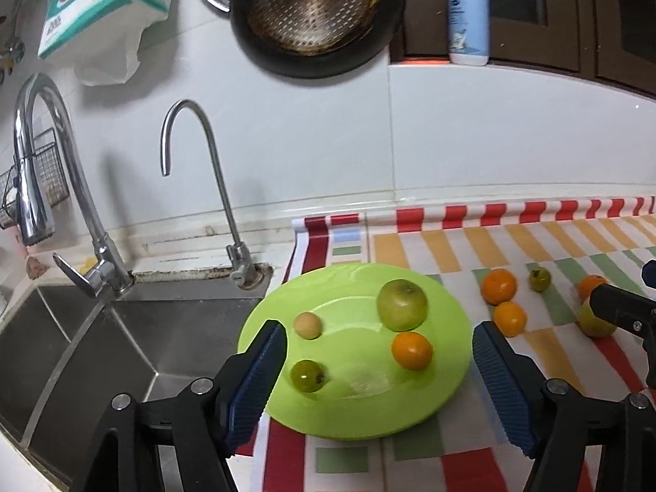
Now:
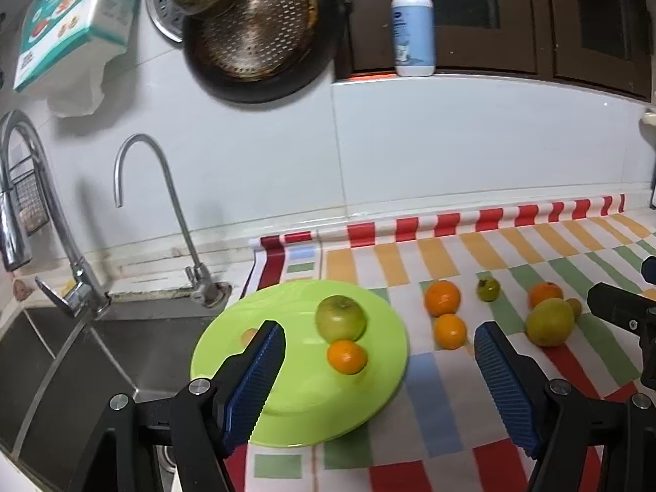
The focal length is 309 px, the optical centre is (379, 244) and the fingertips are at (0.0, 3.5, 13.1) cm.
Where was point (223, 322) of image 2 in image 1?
[271, 305]
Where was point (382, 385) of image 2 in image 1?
[448, 373]
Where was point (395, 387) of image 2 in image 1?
[462, 375]
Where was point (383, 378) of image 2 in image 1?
[448, 366]
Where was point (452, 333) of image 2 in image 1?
[513, 320]
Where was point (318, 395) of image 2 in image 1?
[378, 386]
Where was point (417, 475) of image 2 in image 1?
[487, 463]
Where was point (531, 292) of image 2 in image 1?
[578, 285]
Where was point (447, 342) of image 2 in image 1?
[508, 329]
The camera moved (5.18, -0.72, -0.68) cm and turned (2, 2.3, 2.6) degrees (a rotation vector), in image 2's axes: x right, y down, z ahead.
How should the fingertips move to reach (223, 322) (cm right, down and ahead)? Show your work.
In image 1: (271, 305)
Lens distortion: too large to triangulate
Depth by eye ~ 31.2 cm
Right of the camera ~ -17.7 cm
Down from the camera ~ 8.9 cm
Offset = (right, down, depth) - fingertips = (-17.7, 8.9, 31.2) - (0.0, 3.5, 13.1) = (-17.7, 5.4, 18.1) cm
Would closing now pinch that exact spot? no
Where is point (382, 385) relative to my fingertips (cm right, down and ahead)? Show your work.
In image 1: (448, 373)
Lens distortion: too large to triangulate
Depth by eye ~ 24.0 cm
Right of the camera ~ 0.2 cm
Down from the camera ~ 11.8 cm
Offset = (right, down, depth) - fingertips = (0.2, 11.8, 24.0) - (0.0, 3.5, 13.1) = (0.2, 8.3, 10.9) cm
Would closing now pinch that exact spot? no
